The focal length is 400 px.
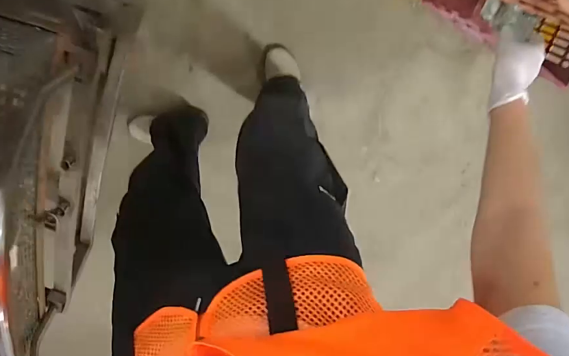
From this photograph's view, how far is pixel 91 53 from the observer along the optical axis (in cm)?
62.5

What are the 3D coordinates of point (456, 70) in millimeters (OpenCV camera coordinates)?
(521, -310, 1091)

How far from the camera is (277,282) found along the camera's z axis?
0.45m

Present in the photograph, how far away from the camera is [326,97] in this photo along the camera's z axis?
1162mm

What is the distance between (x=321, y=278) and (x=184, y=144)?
637mm

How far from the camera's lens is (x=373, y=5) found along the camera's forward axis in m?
1.01

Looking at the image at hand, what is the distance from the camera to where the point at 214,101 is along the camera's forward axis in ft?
3.73

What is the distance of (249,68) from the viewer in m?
1.11

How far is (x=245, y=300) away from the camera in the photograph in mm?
441

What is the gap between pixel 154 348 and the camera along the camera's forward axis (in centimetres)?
44.8

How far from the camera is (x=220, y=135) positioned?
118.8 cm

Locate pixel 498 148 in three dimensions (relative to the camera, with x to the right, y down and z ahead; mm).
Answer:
(244, -27, 407)

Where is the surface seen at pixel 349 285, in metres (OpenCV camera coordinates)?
(0.078, 0.131, 0.467)

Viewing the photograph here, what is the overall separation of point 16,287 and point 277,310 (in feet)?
1.94
